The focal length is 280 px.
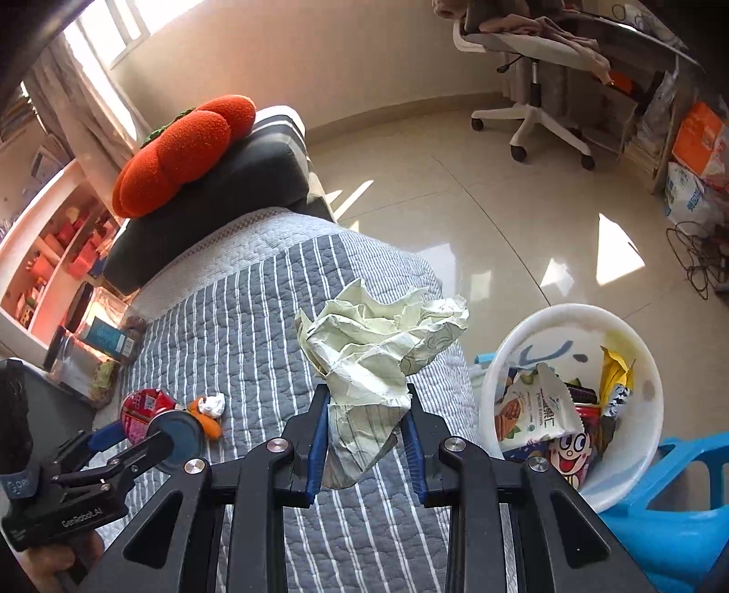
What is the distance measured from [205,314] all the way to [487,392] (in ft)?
1.24

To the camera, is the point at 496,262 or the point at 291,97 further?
the point at 291,97

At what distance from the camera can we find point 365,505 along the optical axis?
0.21 meters

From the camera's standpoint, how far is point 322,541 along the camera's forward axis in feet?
0.64

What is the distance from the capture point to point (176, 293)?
421 mm

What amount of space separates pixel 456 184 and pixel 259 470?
0.95 meters

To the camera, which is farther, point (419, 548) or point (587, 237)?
point (587, 237)

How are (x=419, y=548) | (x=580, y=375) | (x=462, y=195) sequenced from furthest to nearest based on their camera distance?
(x=462, y=195) > (x=580, y=375) > (x=419, y=548)

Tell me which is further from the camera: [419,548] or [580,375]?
[580,375]

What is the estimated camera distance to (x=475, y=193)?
2.511 feet

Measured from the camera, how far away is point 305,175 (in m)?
0.48

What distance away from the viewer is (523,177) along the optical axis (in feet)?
2.50

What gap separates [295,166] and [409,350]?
1.531 feet

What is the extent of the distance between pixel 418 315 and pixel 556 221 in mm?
788

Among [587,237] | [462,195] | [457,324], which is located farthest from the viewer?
[462,195]

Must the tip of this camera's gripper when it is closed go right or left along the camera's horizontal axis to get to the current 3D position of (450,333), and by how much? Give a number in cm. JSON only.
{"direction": "right", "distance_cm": 3.8}

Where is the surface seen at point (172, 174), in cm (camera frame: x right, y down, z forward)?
(-32.7, -24.8, 34.4)

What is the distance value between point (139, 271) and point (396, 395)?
26.63 inches

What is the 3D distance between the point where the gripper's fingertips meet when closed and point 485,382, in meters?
0.12

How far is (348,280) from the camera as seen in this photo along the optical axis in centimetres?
33.1

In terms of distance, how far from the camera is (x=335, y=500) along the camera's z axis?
21.5cm

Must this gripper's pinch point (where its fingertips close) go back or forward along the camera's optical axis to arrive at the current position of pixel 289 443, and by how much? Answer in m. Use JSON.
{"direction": "back", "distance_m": 0.054}

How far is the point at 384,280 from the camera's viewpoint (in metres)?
0.32

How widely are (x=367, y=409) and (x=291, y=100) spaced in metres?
1.53

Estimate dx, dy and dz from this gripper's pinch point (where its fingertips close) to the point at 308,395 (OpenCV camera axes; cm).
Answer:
(-6.0, 4.0, 14.6)

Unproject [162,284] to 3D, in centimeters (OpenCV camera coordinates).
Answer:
(-41.0, -7.2, 45.5)

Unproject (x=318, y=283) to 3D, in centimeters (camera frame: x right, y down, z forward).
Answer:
(-5.9, -4.5, 34.3)
